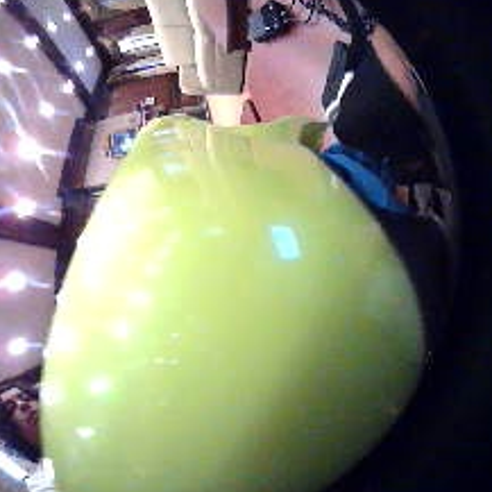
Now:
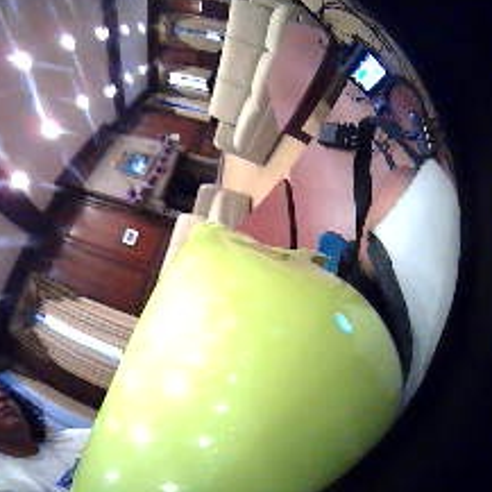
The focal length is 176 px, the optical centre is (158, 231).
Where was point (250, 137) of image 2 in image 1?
[214, 69]
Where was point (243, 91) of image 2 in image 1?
[187, 29]
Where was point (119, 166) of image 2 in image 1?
[109, 152]
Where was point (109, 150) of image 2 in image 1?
[94, 141]
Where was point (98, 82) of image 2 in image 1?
[52, 85]
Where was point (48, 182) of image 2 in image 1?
[51, 197]
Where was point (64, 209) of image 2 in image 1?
[78, 214]
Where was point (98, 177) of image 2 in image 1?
[95, 171]
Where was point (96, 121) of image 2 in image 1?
[68, 120]
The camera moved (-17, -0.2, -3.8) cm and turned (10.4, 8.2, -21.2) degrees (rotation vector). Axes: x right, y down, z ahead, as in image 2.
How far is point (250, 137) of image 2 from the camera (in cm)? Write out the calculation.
Same point in image 1: (214, 69)
Lens distortion: too large to triangulate
Depth by eye ≈ 151.5 cm
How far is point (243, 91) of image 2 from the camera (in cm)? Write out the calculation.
Same point in image 1: (187, 29)
Lens distortion: too large to triangulate
Depth by eye ≈ 146.8 cm
